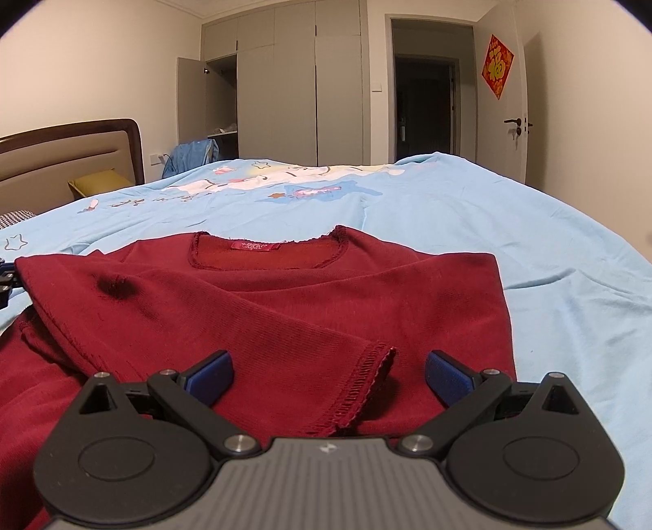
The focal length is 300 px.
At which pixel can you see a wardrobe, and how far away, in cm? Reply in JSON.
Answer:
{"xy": [285, 93], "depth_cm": 253.1}

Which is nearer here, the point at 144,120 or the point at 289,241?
the point at 289,241

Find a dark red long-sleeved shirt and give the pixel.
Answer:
(285, 310)

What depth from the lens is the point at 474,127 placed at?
3.24 meters

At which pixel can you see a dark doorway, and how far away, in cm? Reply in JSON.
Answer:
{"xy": [424, 106], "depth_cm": 350.7}

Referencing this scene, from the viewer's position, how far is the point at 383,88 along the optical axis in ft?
7.67

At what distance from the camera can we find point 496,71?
165.9 centimetres

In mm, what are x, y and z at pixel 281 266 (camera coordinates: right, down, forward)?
(-47, -16, 287)

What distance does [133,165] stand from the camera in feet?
6.00

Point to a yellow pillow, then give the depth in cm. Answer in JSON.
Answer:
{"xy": [102, 181], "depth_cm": 142.9}

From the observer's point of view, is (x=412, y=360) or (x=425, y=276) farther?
(x=425, y=276)

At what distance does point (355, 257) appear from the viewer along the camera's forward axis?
283 millimetres

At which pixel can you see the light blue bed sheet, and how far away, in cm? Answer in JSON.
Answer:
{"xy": [529, 224], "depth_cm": 37.9}

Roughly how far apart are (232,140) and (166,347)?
3400mm

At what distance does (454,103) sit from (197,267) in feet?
13.92

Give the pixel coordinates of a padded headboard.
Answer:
[73,151]

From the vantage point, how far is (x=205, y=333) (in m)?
0.15

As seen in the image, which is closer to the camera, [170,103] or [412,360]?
[412,360]

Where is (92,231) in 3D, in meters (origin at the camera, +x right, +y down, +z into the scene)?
(-0.534, -0.117, 0.515)

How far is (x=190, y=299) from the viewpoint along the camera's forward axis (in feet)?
0.54

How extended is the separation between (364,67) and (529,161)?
1706mm

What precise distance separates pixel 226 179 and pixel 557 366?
4.585 feet

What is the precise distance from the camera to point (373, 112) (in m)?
2.46
